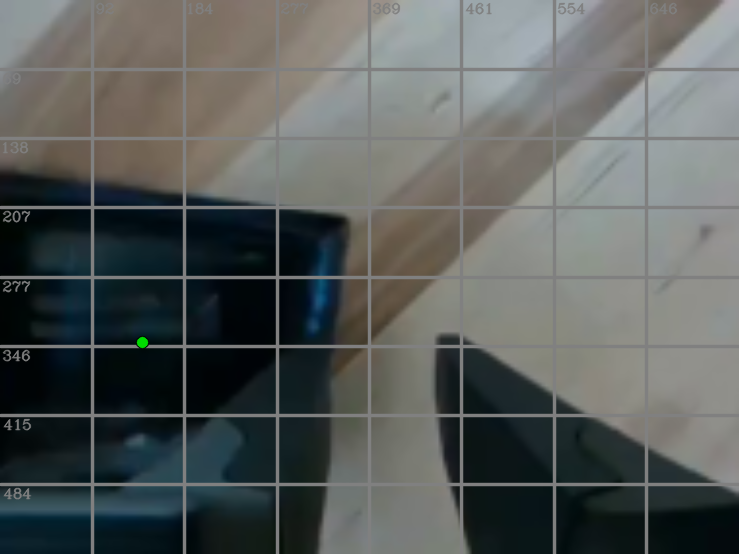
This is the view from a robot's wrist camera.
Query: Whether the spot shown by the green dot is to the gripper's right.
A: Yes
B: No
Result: B: No
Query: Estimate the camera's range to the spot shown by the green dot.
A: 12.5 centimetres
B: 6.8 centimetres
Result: A: 12.5 centimetres
